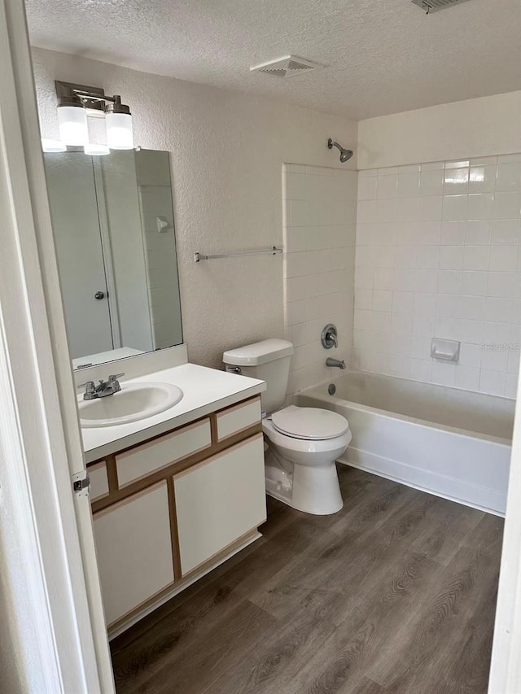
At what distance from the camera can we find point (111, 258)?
220 centimetres

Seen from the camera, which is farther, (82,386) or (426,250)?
(426,250)

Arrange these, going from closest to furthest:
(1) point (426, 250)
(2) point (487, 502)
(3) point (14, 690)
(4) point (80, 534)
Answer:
(4) point (80, 534)
(3) point (14, 690)
(2) point (487, 502)
(1) point (426, 250)

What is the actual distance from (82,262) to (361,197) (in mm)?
2191

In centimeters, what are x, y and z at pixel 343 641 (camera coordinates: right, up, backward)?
(31, -109, -181)

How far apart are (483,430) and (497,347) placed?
1.78ft

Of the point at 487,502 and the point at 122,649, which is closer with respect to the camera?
the point at 122,649

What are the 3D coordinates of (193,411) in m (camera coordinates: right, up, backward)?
(-0.26, -0.25, -1.91)

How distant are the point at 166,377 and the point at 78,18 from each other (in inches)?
55.6

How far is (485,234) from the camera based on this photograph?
3.02 metres

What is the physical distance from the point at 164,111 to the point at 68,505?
1848mm

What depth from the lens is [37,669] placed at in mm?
1235

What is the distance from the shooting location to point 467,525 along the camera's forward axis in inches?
97.3

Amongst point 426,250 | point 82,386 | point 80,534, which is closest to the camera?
point 80,534

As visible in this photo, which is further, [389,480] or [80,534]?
[389,480]

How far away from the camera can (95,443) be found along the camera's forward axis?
1639mm

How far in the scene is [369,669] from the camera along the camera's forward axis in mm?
1699

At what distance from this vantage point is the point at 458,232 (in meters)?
3.13

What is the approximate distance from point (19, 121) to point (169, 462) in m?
1.28

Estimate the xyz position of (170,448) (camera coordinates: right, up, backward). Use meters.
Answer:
(-0.34, -0.39, -1.86)

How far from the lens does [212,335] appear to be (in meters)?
2.67

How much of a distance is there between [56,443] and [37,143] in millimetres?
610

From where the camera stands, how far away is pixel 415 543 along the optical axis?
2346 mm
